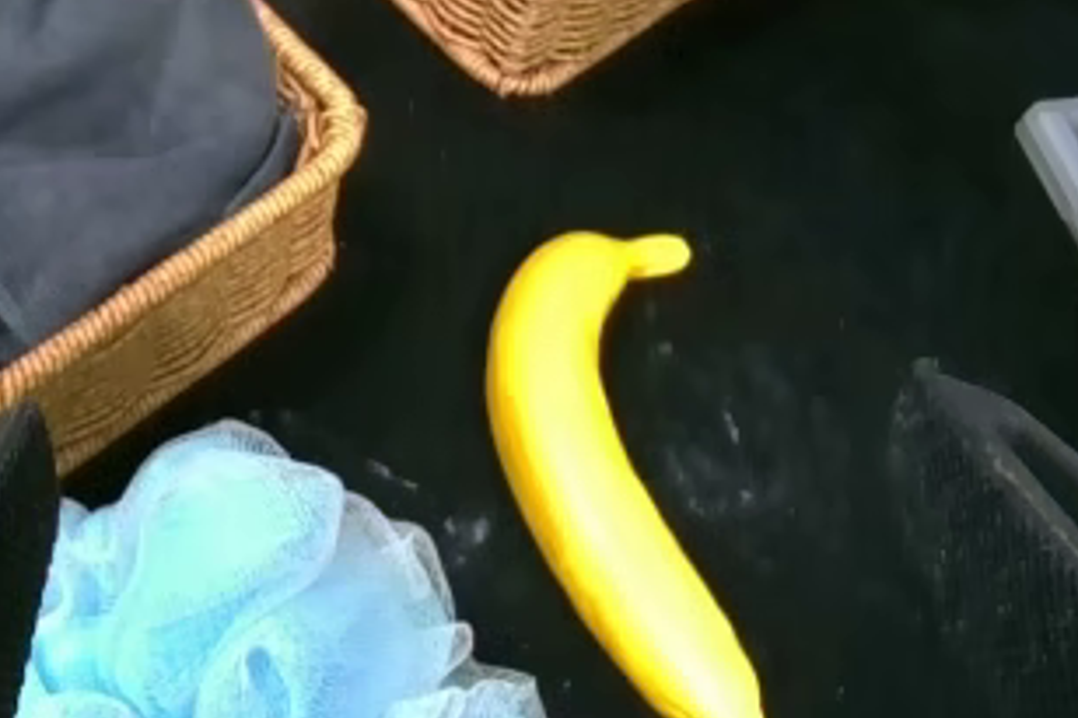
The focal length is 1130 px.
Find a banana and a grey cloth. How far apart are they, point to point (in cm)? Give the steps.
Banana: at (638, 593), depth ~ 33.0 cm
Grey cloth: at (71, 120), depth ~ 33.7 cm
Offset across the image ~ 21.8 cm
Depth offset = 33.7 - 33.0 = 0.7 cm
Straight-line distance = sqrt(offset across the image**2 + depth offset**2) = sqrt(21.8**2 + 0.7**2) = 21.8 cm
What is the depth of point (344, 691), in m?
0.235
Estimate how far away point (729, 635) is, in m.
0.333
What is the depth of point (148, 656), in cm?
22.6
